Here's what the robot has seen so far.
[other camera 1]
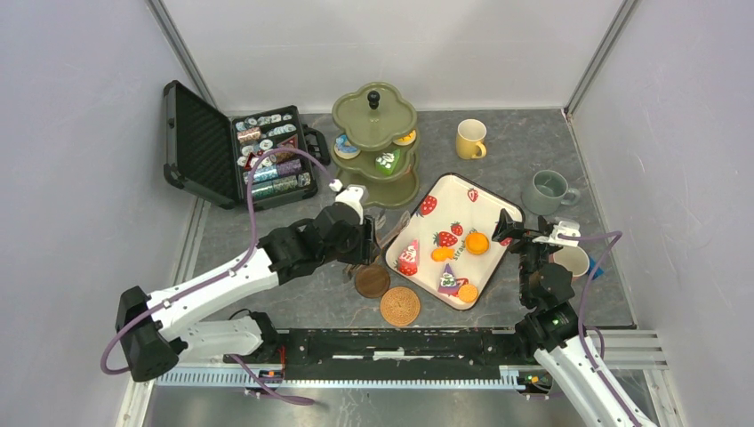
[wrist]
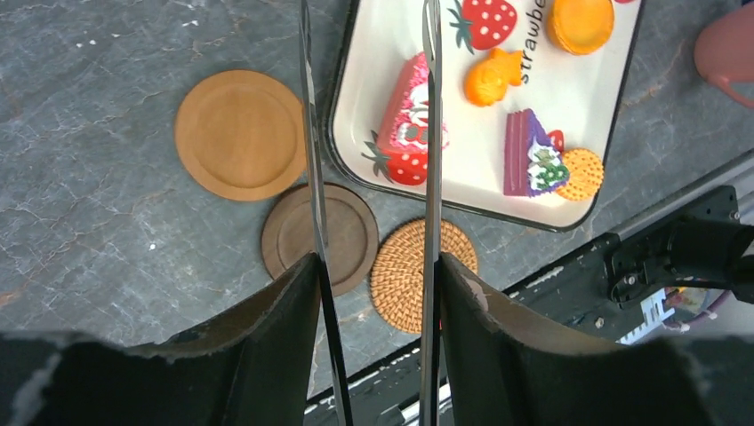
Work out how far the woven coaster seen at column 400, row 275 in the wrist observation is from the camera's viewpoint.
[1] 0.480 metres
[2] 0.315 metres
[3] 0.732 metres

[2]

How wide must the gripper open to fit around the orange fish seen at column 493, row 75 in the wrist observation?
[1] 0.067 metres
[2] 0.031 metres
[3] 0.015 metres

[2]

